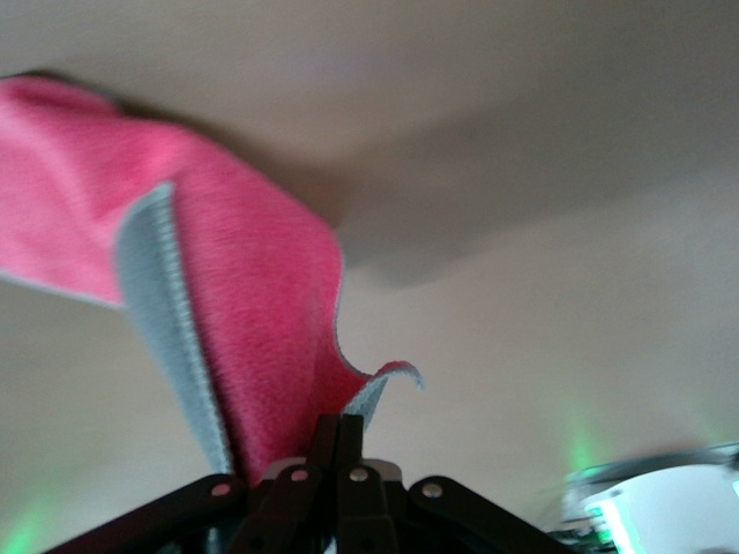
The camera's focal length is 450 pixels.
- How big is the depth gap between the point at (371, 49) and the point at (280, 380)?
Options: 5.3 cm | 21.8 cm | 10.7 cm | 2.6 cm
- 2.6 cm
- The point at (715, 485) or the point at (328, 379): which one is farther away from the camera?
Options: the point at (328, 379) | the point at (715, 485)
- the point at (715, 485)
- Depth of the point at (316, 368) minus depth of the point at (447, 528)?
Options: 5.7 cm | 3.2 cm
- 5.7 cm
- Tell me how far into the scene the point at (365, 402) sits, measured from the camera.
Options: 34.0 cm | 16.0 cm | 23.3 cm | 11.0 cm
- 16.0 cm
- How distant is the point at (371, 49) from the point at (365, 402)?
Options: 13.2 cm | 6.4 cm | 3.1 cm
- 13.2 cm
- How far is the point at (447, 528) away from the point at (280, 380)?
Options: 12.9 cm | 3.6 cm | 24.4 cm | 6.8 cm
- 6.8 cm
